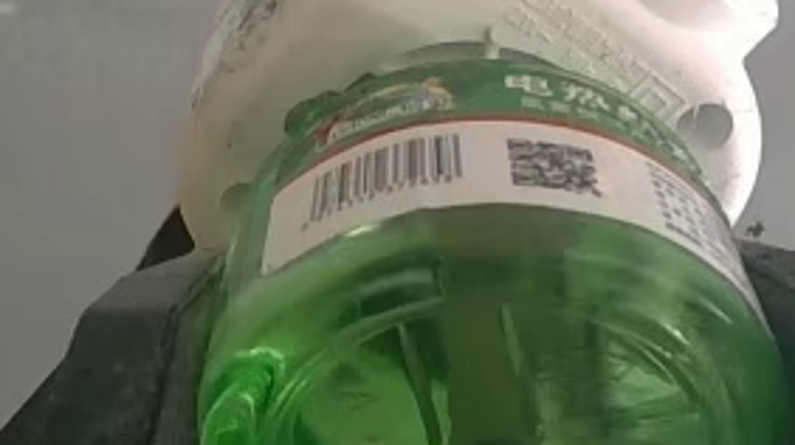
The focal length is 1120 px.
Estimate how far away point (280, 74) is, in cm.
10.1
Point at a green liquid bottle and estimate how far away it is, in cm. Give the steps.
Position in the image: (491, 387)
Opposite edges: (210, 354), (776, 354)
Apparent span = 776 - 210 = 566 px
Real span: about 4.0 cm
Depth = focal length * real span / apparent span = 1120 * 4.0 / 566 = 7.9 cm
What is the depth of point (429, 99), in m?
0.084
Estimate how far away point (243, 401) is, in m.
0.078
